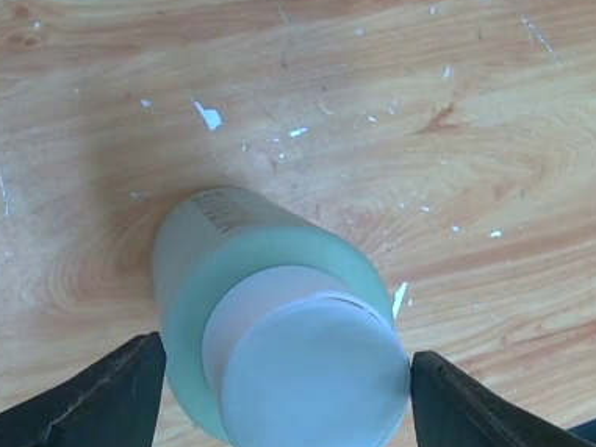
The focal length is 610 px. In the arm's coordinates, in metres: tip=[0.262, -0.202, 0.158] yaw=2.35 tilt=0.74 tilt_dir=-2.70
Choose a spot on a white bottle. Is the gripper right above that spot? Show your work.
White bottle: at (290, 369)
Going straight down, the gripper lands at: (284, 357)
Offset right in the image ≈ -0.002 m
Offset up in the image ≈ 0.002 m
Image right, in the arm's axes = (cos(yaw), sin(yaw)) = (cos(2.35), sin(2.35)) = (-0.703, 0.711)
Image up, in the arm's axes = (-sin(yaw), cos(yaw)) = (-0.711, -0.703)
Move = offset right × image right + offset up × image up = -0.002 × (-0.703, 0.711) + 0.002 × (-0.711, -0.703) = (0.000, -0.003) m
Target = tip + move = (0.262, -0.202) + (0.000, -0.003) = (0.262, -0.205) m
Length of the move = √(0.000² + (-0.003)²) = 0.003 m
Lined up (within 0.02 m)? 0.003 < 0.02, so yes
